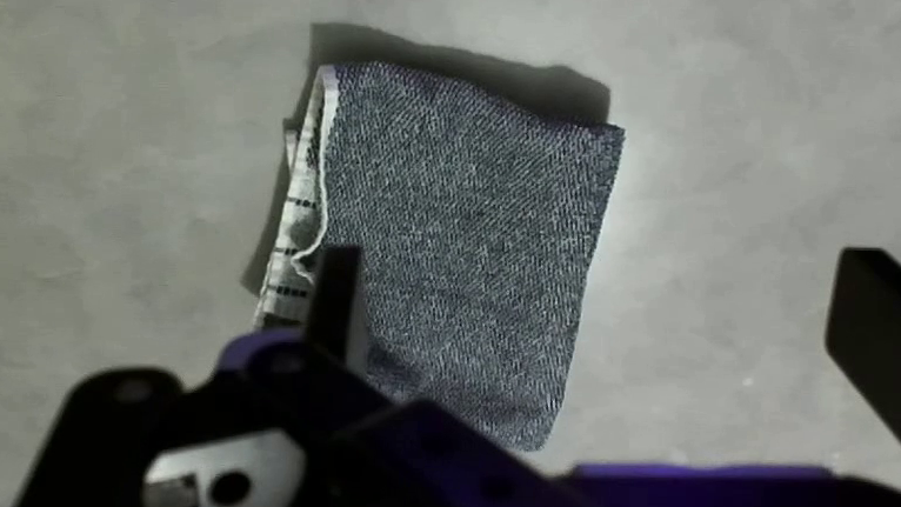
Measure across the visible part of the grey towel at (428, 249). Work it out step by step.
Actual size ≈ 19.8 cm
Opposite edges: (285, 216), (582, 286)
Size in the image = sqrt((582 - 285)^2 + (286 - 216)^2) = 305 px
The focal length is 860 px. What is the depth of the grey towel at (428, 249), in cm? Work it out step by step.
Depth = focal length * actual size / size in the image = 860 * 19.8 / 305 = 55.8 cm
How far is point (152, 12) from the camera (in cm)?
52.3
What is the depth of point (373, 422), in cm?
9.5
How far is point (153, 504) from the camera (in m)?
0.103
